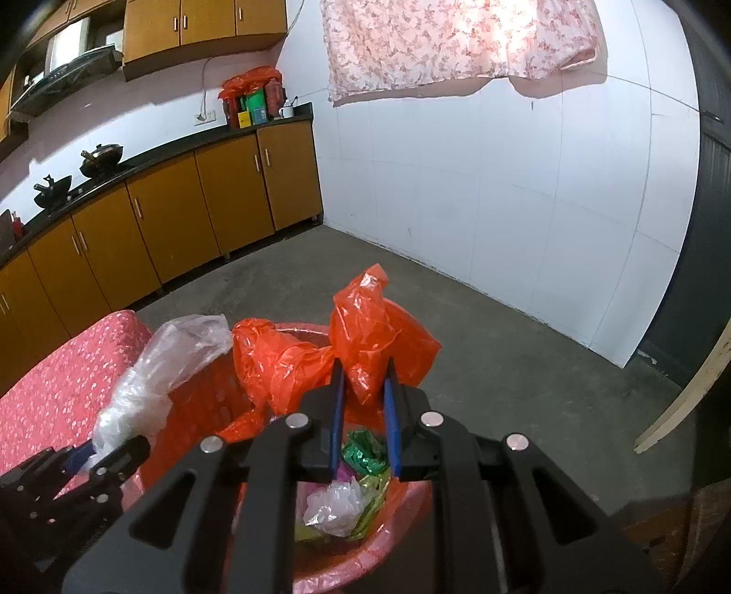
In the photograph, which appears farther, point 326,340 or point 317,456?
point 326,340

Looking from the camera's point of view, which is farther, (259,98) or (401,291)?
(259,98)

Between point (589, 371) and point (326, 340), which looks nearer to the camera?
point (326, 340)

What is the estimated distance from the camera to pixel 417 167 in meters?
1.101

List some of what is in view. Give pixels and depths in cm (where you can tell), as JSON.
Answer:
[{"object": "red trash bin", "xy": [365, 552]}, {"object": "clear plastic bag", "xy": [155, 365]}, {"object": "orange plastic bag", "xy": [365, 338], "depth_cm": 10.0}]

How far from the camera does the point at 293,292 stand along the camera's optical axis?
4.185ft

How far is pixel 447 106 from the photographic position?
833mm

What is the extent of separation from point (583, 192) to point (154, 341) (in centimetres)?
99.5

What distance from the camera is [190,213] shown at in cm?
129.2

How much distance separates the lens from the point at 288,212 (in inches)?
67.10

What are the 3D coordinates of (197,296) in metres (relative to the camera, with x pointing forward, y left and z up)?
(1.323, 0.897, 0.006)

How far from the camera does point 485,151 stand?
0.824 m

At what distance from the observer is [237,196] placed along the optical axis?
1.436 meters

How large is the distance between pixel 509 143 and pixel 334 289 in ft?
3.084

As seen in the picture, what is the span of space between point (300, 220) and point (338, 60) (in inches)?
41.73

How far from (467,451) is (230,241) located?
173.2 cm

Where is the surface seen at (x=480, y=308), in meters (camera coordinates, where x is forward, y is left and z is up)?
(1.062, -0.469, -0.041)

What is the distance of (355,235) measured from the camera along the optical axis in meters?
1.702
